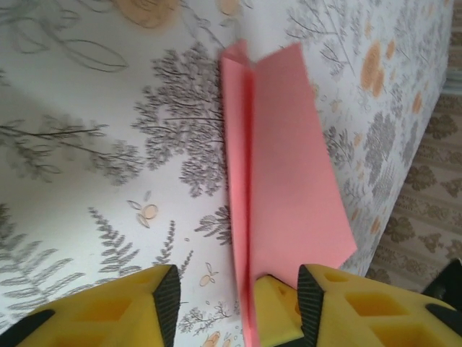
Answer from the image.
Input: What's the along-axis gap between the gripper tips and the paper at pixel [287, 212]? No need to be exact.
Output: I'd say 0.07 metres.
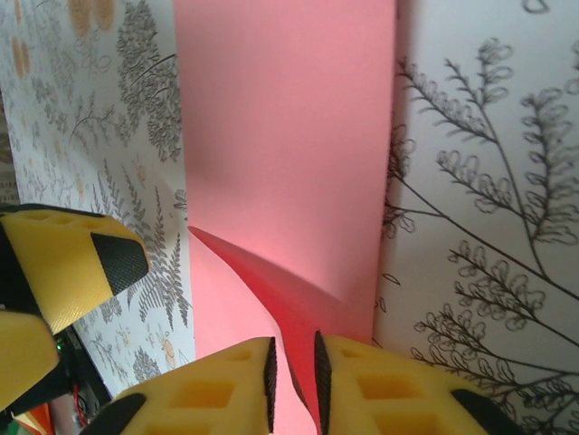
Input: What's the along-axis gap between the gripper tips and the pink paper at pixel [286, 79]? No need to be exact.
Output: I'd say 0.04 metres.
